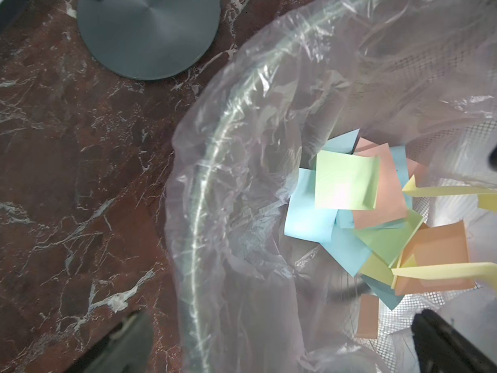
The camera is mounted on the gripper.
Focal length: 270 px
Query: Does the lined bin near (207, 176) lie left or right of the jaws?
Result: Confirmed: left.
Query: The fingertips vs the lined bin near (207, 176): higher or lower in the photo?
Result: The fingertips are lower in the photo.
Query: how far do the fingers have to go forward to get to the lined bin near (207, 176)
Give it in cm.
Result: 3.1cm forward.
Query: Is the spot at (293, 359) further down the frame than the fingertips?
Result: Yes.
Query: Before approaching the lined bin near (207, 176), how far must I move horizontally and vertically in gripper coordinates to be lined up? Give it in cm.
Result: It's 2.9cm left and 3.6cm up.
